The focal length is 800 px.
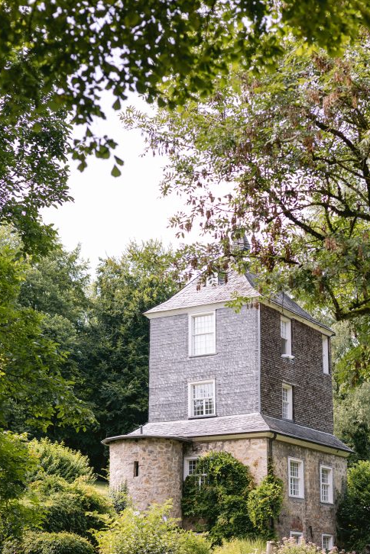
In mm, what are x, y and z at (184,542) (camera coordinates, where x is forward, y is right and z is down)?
(19331, -11, 6473)

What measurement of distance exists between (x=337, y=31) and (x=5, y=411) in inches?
427

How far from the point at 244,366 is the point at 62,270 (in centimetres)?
2050

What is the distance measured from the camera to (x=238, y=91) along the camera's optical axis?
844 centimetres

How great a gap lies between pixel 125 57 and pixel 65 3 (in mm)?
603

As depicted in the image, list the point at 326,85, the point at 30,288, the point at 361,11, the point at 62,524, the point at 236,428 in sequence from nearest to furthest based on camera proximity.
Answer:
1. the point at 361,11
2. the point at 326,85
3. the point at 62,524
4. the point at 236,428
5. the point at 30,288

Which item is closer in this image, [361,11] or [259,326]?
[361,11]

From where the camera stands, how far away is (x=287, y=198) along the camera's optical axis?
12.0 m

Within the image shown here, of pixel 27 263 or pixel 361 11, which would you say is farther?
pixel 27 263

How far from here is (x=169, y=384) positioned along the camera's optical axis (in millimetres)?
30785

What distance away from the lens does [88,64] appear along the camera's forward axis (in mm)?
6245

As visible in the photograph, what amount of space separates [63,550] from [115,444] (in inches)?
294

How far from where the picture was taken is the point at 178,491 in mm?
27261

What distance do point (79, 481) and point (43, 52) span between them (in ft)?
67.7

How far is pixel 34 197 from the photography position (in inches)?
656

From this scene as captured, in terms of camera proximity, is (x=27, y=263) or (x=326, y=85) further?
(x=27, y=263)

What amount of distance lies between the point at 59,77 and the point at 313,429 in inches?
1078

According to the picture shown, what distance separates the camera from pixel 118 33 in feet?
20.0

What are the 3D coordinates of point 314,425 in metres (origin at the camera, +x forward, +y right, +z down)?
(32.03, 5.22, 6.00)

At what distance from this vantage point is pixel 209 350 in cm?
3008

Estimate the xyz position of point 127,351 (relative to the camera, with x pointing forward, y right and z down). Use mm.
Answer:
(46112, -3312, 4286)

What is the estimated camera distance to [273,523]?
26.0 m

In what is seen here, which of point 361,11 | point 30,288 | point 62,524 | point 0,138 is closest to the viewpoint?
point 361,11
